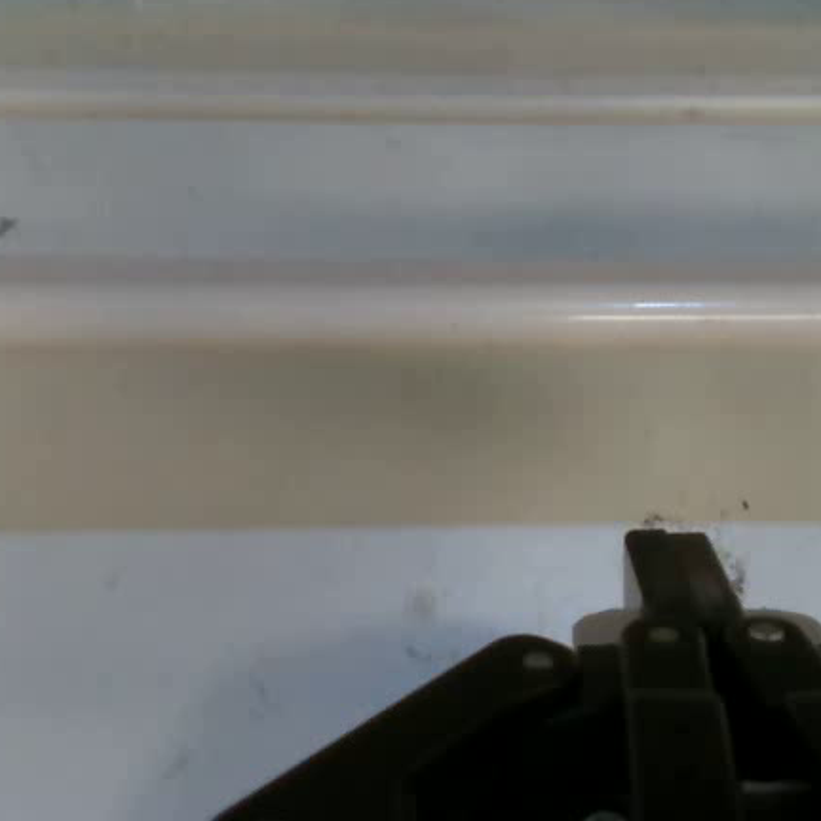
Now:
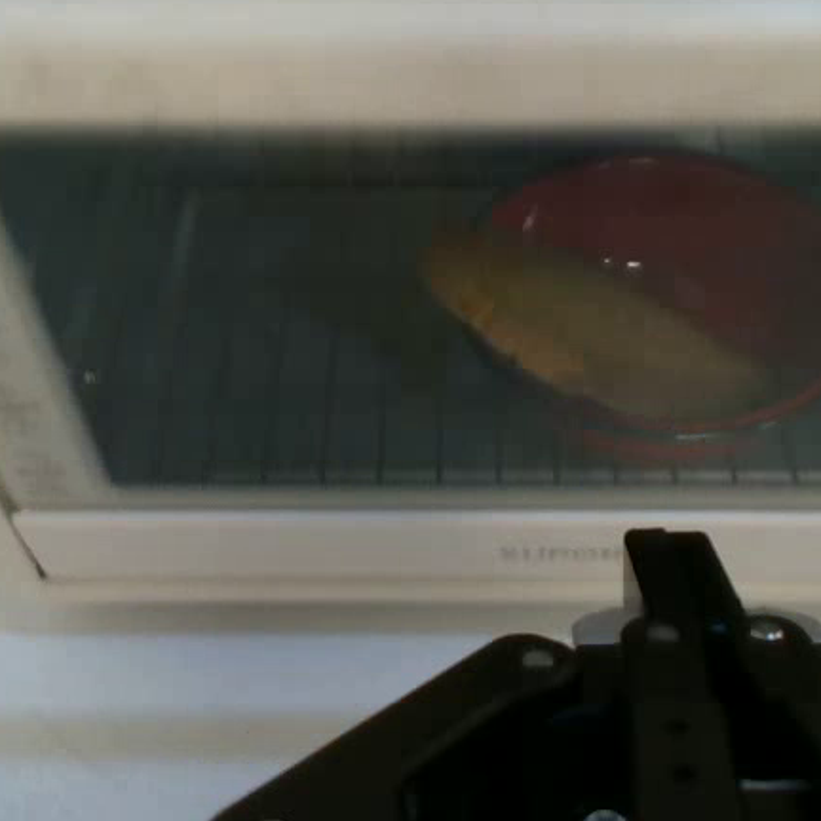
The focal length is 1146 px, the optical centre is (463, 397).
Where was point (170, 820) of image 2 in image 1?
[12, 5]
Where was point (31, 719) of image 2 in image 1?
out of view
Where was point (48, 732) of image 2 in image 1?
out of view
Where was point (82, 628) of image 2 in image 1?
out of view
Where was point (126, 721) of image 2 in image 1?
out of view
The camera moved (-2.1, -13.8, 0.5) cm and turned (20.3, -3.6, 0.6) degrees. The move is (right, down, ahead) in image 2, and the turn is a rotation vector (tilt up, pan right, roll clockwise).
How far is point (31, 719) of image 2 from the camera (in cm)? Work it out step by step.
In image 1: out of view, so can't triangulate
Depth ≈ 44.6 cm
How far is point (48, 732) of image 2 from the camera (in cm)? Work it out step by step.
In image 1: out of view, so can't triangulate
Depth ≈ 44.2 cm
